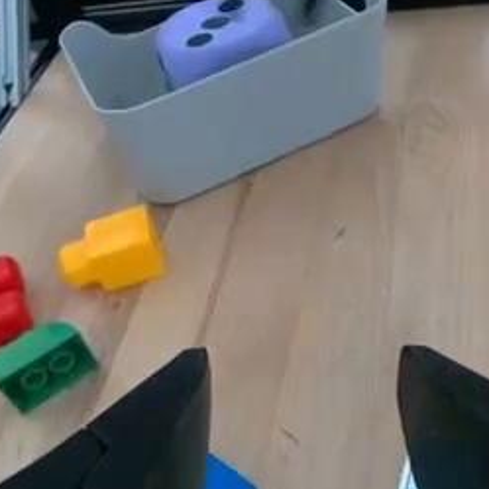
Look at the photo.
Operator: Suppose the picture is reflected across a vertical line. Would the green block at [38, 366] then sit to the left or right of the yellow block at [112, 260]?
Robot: right
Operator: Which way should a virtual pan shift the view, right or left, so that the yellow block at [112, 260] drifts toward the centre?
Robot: left
